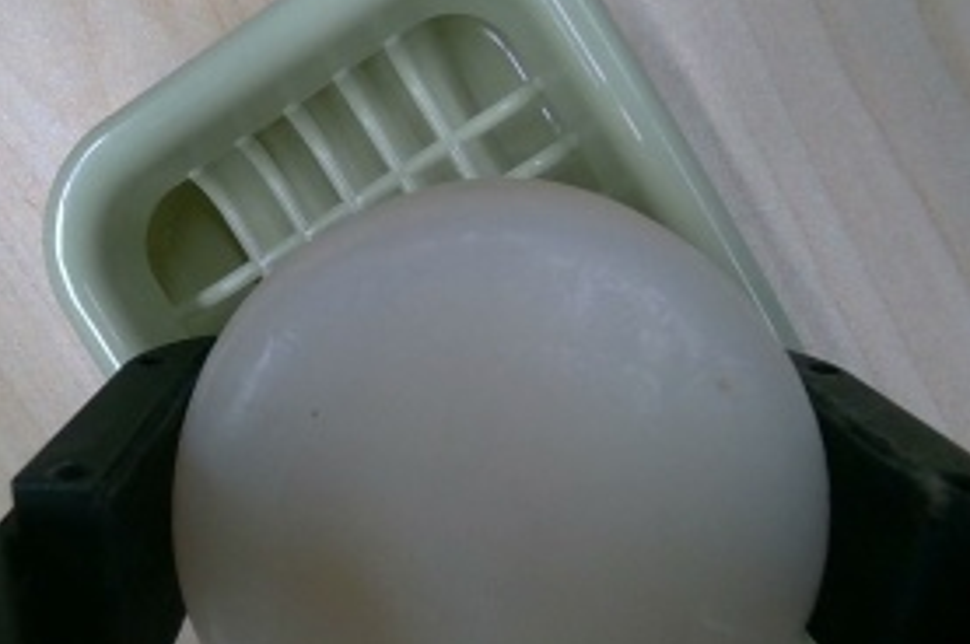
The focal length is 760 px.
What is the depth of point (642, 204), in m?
0.104
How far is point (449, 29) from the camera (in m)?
0.116
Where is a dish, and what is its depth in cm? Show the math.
Position in the image: (358, 15)
Edge pixels: (75, 148), (673, 127)
Span in the image = sqrt((673 - 75)**2 + (148 - 127)**2) = 598 px
Real span ~ 8.0 cm
Distance = focal length * real span / span in the image = 760 * 8.0 / 598 = 10.2 cm
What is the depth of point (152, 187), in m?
0.108
